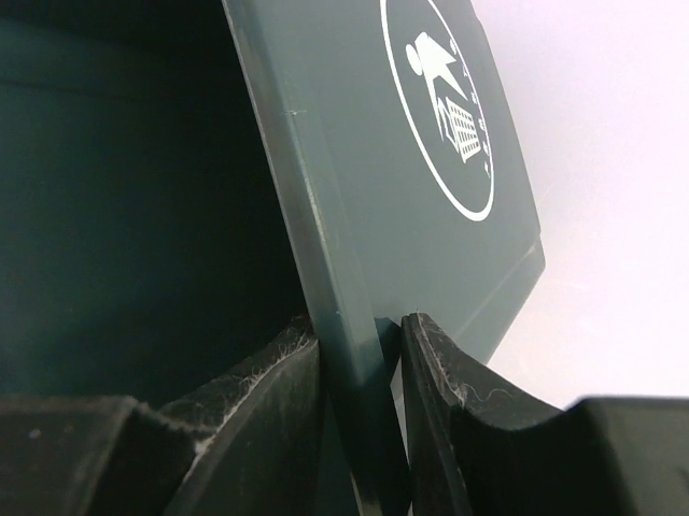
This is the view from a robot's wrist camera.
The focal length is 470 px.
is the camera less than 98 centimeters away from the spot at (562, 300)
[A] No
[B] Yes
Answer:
[B] Yes
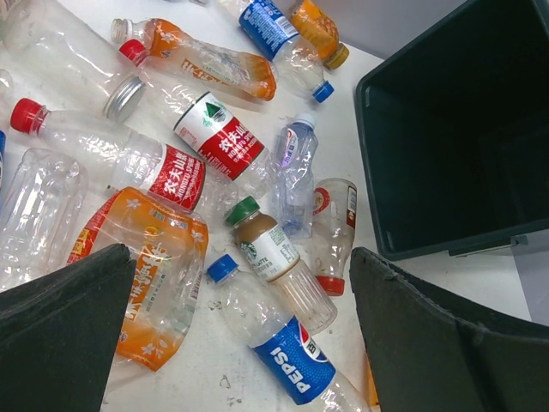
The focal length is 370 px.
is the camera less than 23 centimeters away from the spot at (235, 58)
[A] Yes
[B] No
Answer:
[B] No
